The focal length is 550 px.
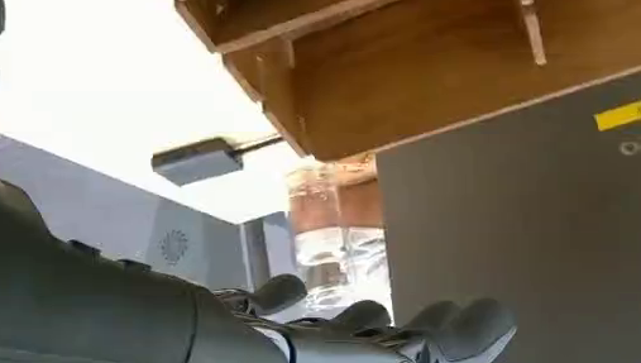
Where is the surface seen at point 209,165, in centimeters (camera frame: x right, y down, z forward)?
(-10.0, -1.5, 51.0)

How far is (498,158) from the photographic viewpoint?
12.96 inches

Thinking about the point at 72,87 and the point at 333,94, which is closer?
the point at 333,94

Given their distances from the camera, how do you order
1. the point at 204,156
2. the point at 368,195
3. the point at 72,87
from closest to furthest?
1. the point at 72,87
2. the point at 204,156
3. the point at 368,195

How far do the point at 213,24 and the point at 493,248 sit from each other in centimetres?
19.8

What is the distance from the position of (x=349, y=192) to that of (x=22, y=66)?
15.13 inches

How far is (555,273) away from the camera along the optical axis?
0.921 feet

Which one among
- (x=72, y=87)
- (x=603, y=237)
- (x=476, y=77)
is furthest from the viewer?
(x=72, y=87)

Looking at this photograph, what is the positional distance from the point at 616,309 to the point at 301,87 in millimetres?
187

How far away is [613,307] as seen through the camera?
0.852 feet

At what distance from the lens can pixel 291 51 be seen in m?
0.247

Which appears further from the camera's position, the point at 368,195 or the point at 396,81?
the point at 368,195

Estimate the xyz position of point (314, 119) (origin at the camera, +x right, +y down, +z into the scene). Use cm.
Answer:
(-0.2, -2.6, 23.2)

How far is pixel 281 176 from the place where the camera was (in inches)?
23.52

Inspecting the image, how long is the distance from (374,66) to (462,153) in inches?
5.40

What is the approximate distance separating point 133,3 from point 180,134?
0.175 m

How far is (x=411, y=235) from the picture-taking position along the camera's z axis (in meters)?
0.329

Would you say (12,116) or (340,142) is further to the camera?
(12,116)

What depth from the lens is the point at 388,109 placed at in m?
0.218

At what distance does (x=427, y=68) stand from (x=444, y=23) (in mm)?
21

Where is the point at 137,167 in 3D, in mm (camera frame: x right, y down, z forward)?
(-170, -13, 527)

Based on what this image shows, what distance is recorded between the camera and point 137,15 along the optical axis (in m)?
0.320

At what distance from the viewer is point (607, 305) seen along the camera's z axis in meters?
0.261
